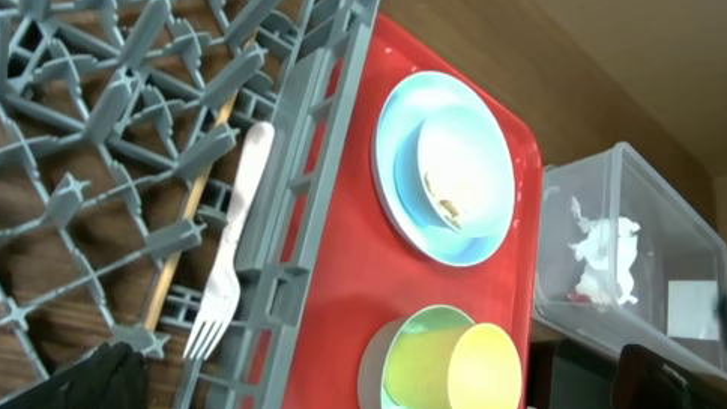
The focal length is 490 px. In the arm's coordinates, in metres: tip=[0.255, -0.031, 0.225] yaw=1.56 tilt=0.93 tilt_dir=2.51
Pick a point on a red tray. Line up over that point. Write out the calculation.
Red tray: pixel (377, 280)
Spot straight below the gripper: (122, 335)
Offset right in the image ≈ 0.185 m
Offset up in the image ≈ 0.042 m
Image right, in the arm's axes = (cos(yaw), sin(yaw)) = (cos(1.56), sin(1.56)) = (0.011, 1.000)
Image up, in the arm's axes = (-sin(yaw), cos(yaw)) = (-1.000, 0.011)
Move = offset right × image right + offset up × image up = 0.185 × (0.011, 1.000) + 0.042 × (-1.000, 0.011) = (-0.040, 0.185) m
Target = tip + move = (0.255, -0.031) + (-0.040, 0.185) = (0.215, 0.154) m
Distance to move = √((-0.040)² + 0.185²) = 0.189 m
Lined up to begin with (within 0.02 m)? 0.189 ≥ 0.02, so no
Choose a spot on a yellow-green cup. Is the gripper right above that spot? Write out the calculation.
Yellow-green cup: pixel (451, 378)
Spot straight below the gripper: (122, 335)
Offset right in the image ≈ 0.180 m
Offset up in the image ≈ -0.026 m
Image right, in the arm's axes = (cos(yaw), sin(yaw)) = (cos(1.56), sin(1.56)) = (0.011, 1.000)
Image up, in the arm's axes = (-sin(yaw), cos(yaw)) = (-1.000, 0.011)
Move = offset right × image right + offset up × image up = 0.180 × (0.011, 1.000) + (-0.026) × (-1.000, 0.011) = (0.028, 0.180) m
Target = tip + move = (0.255, -0.031) + (0.028, 0.180) = (0.283, 0.149) m
Distance to move = √(0.028² + 0.180²) = 0.182 m
Lined up (within 0.02 m)? 0.182 ≥ 0.02, so no
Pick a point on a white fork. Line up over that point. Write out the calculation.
White fork: pixel (221, 292)
Spot straight below the gripper: (122, 335)
Offset right in the image ≈ 0.044 m
Offset up in the image ≈ 0.024 m
Image right, in the arm's axes = (cos(yaw), sin(yaw)) = (cos(1.56), sin(1.56)) = (0.011, 1.000)
Image up, in the arm's axes = (-sin(yaw), cos(yaw)) = (-1.000, 0.011)
Move = offset right × image right + offset up × image up = 0.044 × (0.011, 1.000) + 0.024 × (-1.000, 0.011) = (-0.024, 0.044) m
Target = tip + move = (0.255, -0.031) + (-0.024, 0.044) = (0.231, 0.013) m
Distance to move = √((-0.024)² + 0.044²) = 0.050 m
Lined up to begin with (within 0.02 m)? 0.050 ≥ 0.02, so no
